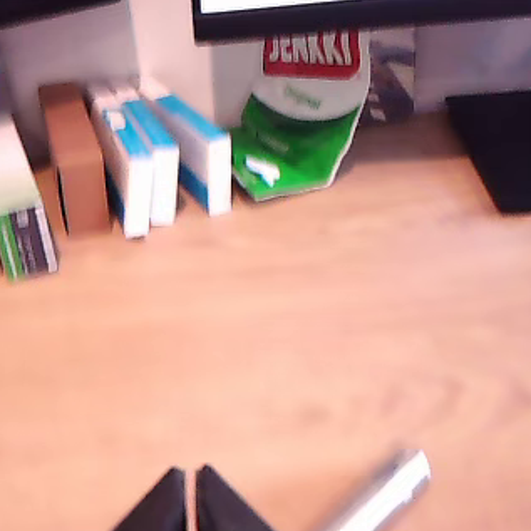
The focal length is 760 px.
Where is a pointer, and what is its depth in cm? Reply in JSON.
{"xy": [367, 511], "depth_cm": 28.6}
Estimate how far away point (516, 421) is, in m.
0.327
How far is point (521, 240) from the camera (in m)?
0.440
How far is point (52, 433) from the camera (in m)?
0.348
